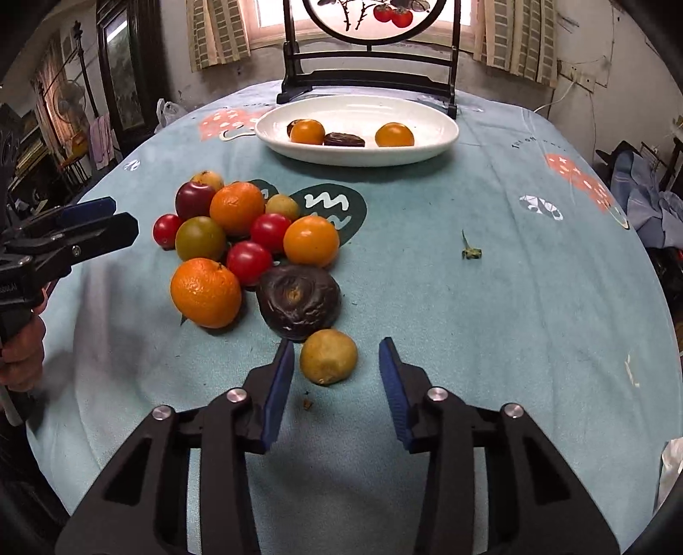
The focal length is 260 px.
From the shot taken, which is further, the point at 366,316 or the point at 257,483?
the point at 366,316

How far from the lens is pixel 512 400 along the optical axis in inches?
4.22

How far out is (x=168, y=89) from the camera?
1.037 metres

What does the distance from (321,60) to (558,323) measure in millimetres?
1263

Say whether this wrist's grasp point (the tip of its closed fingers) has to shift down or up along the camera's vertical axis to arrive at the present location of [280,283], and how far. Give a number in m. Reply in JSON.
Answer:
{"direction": "up", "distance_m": 0.034}

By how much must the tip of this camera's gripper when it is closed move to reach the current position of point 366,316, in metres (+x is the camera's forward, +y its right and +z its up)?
(0.021, 0.015, 0.015)

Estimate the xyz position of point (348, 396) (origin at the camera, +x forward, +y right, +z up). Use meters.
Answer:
(0.121, 0.005, -0.058)

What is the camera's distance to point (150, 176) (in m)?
0.295

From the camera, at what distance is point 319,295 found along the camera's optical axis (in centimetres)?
13.7

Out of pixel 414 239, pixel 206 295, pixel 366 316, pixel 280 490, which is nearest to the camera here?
pixel 280 490

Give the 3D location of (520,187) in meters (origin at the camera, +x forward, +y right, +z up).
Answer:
(0.216, 0.193, 0.097)

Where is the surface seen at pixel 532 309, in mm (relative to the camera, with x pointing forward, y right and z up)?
(139, 129, -20)

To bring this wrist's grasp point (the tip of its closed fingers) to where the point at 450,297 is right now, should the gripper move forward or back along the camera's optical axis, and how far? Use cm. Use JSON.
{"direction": "forward", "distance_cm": 2.3}

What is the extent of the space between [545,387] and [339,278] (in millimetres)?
149

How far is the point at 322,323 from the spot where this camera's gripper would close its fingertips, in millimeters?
18

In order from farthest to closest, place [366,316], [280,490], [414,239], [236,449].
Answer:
[414,239], [366,316], [280,490], [236,449]

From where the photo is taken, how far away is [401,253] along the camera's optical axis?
0.584ft

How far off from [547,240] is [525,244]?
0.027m

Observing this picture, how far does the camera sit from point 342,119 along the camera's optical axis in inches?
13.65

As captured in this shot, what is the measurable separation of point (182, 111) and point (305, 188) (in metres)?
1.213

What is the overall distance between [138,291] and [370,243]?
190 millimetres

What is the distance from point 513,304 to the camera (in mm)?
144

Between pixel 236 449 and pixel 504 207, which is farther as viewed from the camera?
pixel 504 207

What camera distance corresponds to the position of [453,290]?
0.156 meters

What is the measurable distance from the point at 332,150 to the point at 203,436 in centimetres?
22.0

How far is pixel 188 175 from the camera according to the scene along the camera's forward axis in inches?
10.82

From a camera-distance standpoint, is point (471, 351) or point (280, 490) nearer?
point (280, 490)
